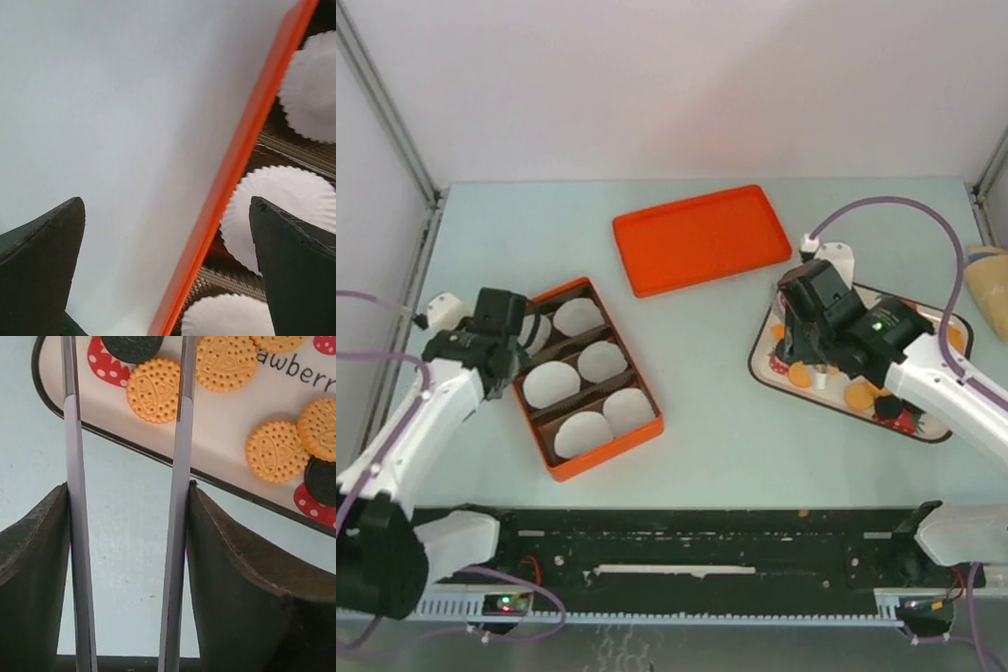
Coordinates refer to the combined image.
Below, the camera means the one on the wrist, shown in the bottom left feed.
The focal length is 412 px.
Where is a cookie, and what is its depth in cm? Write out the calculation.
Location: (153, 391)
Endpoints: (152, 358), (152, 423)
Size in pixels = 423 - 358 = 65 px
Physical size ~ 4.7 cm
Depth = focal length * physical size / size in pixels = 412 * 4.7 / 65 = 29.8 cm
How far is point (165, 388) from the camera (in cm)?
30.2
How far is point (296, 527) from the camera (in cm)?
33.2
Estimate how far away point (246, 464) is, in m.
0.320
